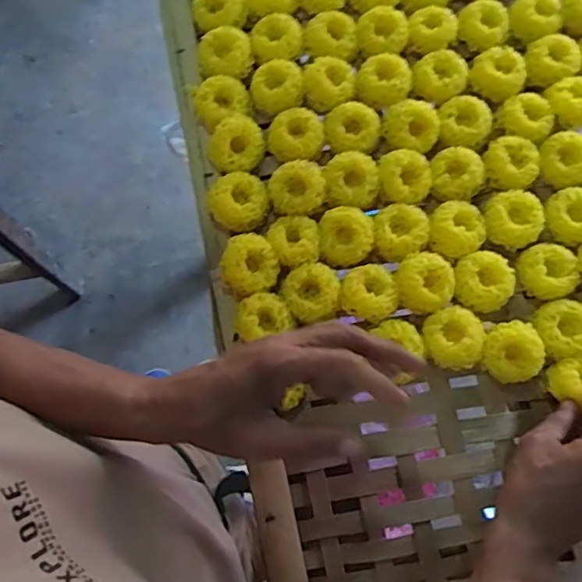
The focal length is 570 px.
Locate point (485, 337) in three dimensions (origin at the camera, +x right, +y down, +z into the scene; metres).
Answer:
(0.165, 0.039, 0.482)

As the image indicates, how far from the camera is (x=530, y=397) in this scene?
0.489 m

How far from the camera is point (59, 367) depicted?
0.382 meters

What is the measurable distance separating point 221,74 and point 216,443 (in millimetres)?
337

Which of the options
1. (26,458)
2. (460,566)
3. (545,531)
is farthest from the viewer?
(460,566)

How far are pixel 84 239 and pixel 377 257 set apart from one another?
1.065 m

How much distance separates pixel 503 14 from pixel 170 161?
104.7 centimetres

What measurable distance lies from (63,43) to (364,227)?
1315 millimetres

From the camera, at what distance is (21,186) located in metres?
1.399

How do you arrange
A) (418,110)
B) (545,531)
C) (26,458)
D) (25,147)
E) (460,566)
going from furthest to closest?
(25,147) > (418,110) > (460,566) > (545,531) > (26,458)

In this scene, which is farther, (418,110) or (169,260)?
(169,260)

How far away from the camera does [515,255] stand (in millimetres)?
519

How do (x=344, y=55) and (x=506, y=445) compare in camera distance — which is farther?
(x=344, y=55)

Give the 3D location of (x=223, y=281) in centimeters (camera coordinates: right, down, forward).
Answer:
(-5.9, -0.8, 49.4)

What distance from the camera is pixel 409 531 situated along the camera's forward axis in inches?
18.14

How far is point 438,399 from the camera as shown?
487mm

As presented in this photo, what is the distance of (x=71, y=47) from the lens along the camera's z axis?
4.833ft

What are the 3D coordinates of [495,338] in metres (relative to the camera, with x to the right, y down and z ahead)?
(0.172, 0.040, 0.478)

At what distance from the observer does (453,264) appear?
50.2 cm

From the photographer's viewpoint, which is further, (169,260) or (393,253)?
(169,260)

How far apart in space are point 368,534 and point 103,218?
45.11 inches

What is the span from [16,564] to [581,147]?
0.525 meters

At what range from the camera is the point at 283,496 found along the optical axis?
0.465 metres
